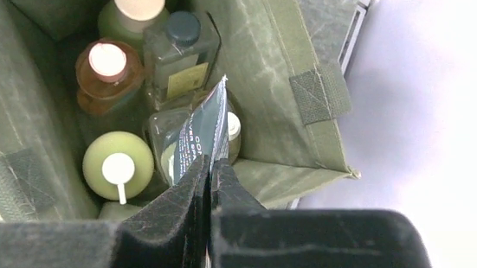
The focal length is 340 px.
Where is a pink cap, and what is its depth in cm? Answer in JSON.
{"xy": [106, 58], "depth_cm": 29.3}
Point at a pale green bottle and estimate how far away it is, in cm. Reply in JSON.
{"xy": [137, 6], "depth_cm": 32.5}
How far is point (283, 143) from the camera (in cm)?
31.6
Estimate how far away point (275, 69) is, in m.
0.280
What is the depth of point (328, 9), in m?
0.605
